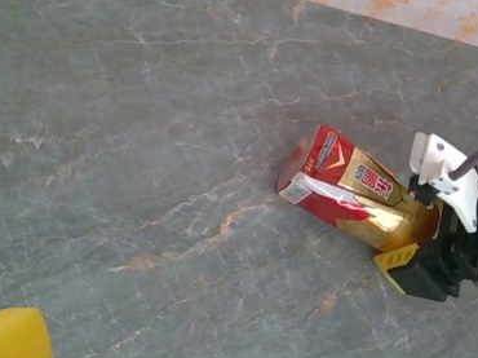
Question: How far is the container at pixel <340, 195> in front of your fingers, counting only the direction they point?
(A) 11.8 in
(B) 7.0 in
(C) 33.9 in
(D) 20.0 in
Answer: (A) 11.8 in

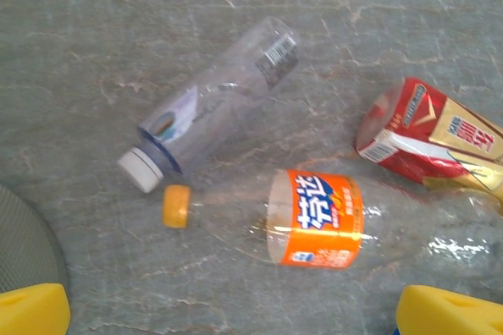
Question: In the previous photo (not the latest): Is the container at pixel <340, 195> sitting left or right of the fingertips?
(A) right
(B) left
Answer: (A) right

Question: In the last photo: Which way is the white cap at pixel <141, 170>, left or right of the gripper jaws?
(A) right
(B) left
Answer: (B) left

